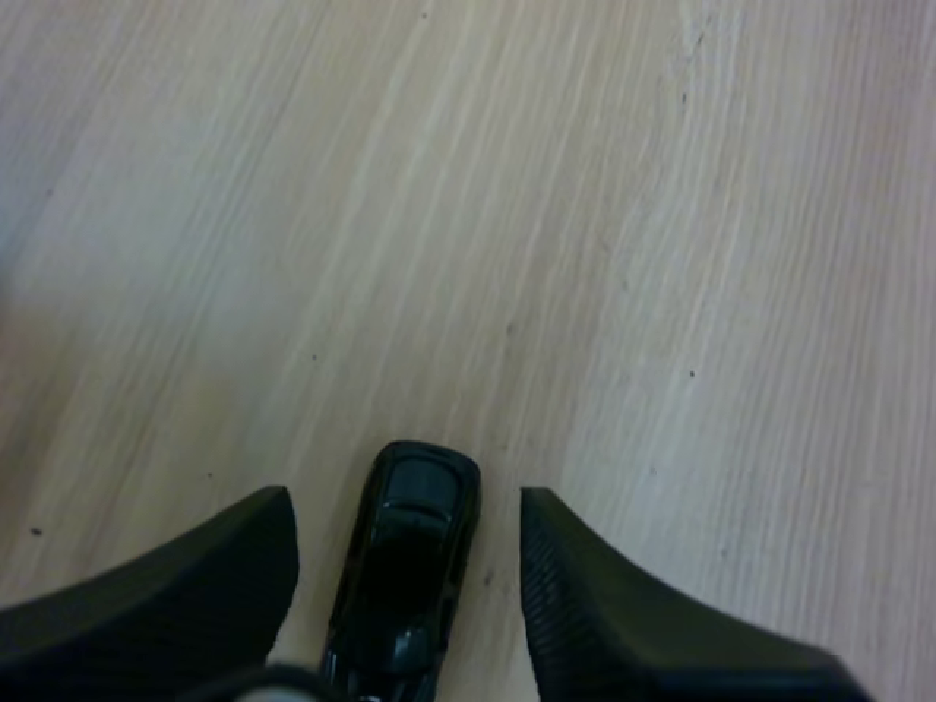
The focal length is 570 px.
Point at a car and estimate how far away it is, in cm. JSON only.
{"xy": [420, 500], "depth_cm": 12.8}
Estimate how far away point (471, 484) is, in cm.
13.3
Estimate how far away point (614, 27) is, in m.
0.180
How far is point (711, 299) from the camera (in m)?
0.164
